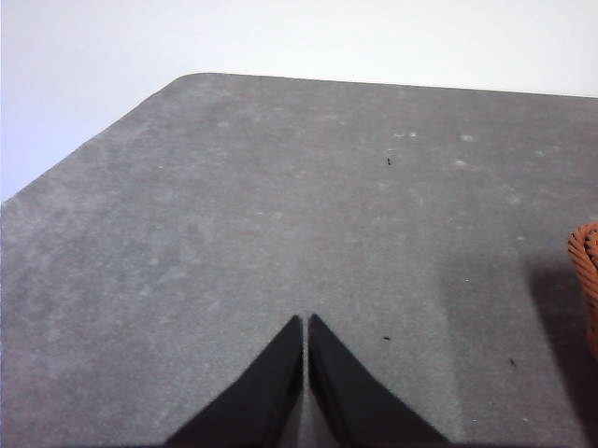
Are the camera and the spot at pixel (547, 279) separated by more than 170 millimetres? Write 1 for yes and 0 for no.
=> 1
depth of the spot at pixel (283, 433)
Roughly is fine. Spell it out.
=> eighty-two millimetres
Okay, the spot at pixel (422, 160) versus the spot at pixel (370, 422): which one's closer to the camera?
=> the spot at pixel (370, 422)
Which is at less depth: the spot at pixel (192, 84) or the spot at pixel (536, 196)?
=> the spot at pixel (536, 196)
The spot at pixel (49, 212) — depth? Roughly is fine. Spell it out.
=> three hundred seventy-six millimetres
